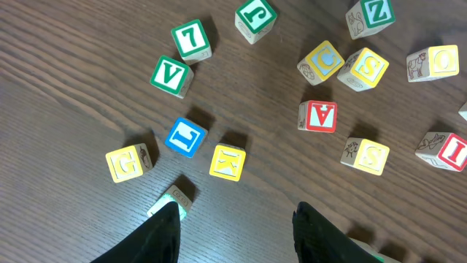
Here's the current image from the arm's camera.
Tell the distance of the fingers tips to the blue block at (187, 134).
[A] 14.2 cm
[B] 43.8 cm
[C] 25.0 cm
-> A
Estimate depth: the yellow block at (229, 156).
[A] 35.3 cm
[B] 22.8 cm
-> B
From the jaws, how far left or right is the yellow block at (229, 156)?
-> 0.5 cm to the left
